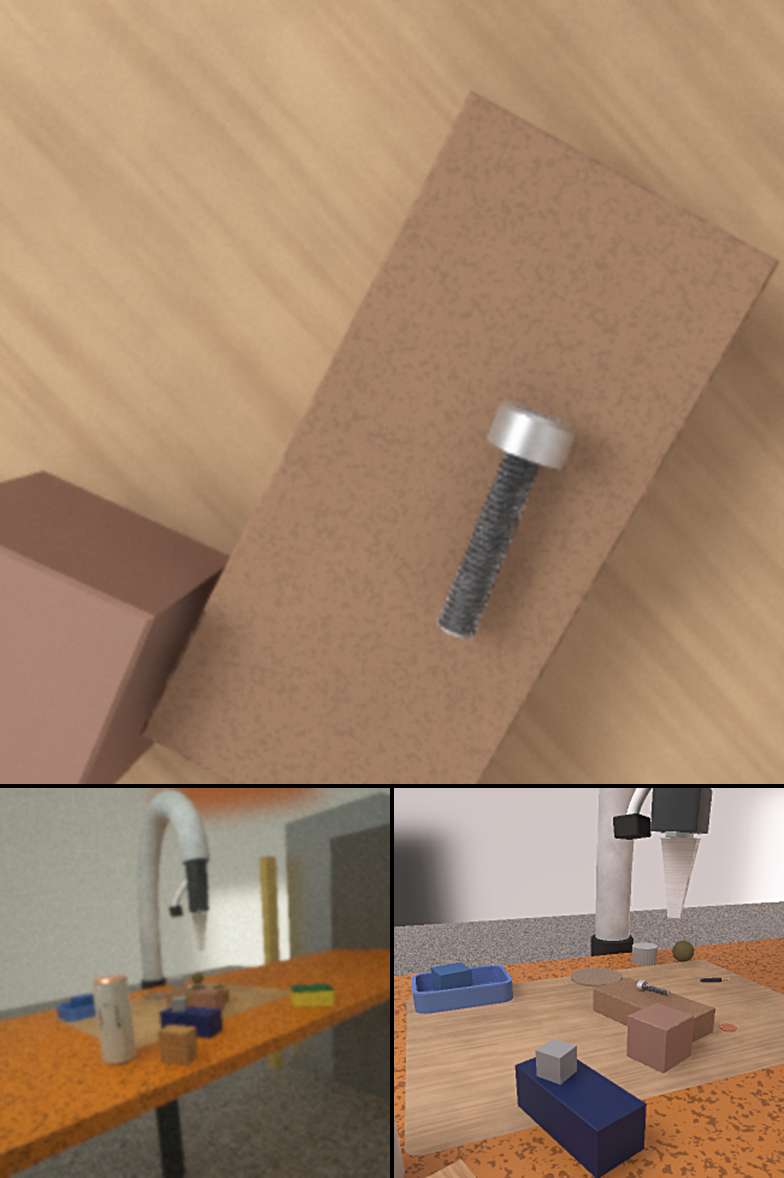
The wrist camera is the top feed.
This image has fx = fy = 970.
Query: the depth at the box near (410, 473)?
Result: 19.0 cm
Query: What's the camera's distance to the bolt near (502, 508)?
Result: 17.7 cm
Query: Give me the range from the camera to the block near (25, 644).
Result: 18.7 cm
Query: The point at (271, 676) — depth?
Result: 19.7 cm
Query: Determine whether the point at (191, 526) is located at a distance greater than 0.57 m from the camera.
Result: no
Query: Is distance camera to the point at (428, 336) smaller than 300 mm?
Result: yes
